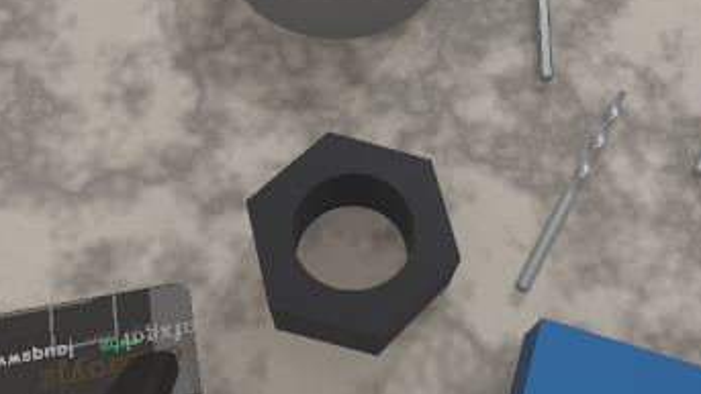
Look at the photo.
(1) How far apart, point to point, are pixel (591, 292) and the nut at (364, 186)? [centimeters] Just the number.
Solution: 5.7
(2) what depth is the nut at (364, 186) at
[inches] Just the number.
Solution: 7.3
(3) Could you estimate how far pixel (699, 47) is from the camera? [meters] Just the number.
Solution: 0.213
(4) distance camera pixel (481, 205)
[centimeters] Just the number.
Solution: 19.8
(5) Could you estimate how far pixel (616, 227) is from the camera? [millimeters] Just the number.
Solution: 196
